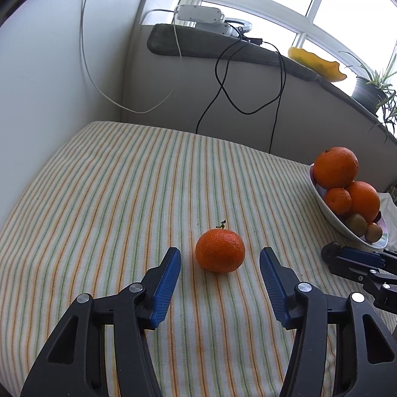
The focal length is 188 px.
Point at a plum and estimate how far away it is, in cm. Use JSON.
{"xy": [330, 249], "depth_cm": 17.6}
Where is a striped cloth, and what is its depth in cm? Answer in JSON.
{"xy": [101, 199], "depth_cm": 15.5}
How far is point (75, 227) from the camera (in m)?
0.126
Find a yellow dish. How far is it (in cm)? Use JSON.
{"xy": [315, 63], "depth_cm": 35.3}
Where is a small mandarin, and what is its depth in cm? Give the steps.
Location: (220, 250)
Opposite edges: (199, 265), (241, 237)
Apparent span = √((241 - 199)² + (265 - 237)²) = 50 px
Real span ≈ 3.7 cm
Depth = focal length × real span / apparent span = 188 × 3.7 / 50 = 13.9 cm
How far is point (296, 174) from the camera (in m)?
0.297
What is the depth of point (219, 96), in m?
0.400
